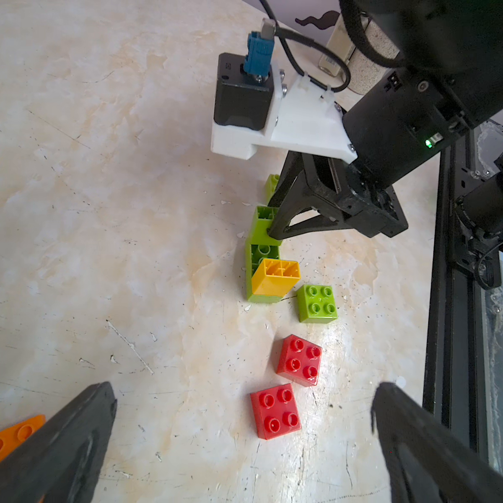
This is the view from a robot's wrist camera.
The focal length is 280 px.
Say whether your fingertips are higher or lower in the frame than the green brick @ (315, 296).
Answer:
In the frame, the fingertips appear lower than the green brick @ (315, 296).
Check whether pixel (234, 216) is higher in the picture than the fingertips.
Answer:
Yes.
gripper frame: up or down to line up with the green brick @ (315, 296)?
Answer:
Shift down.
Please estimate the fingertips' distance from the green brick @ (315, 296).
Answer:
Close to 0.196 m.
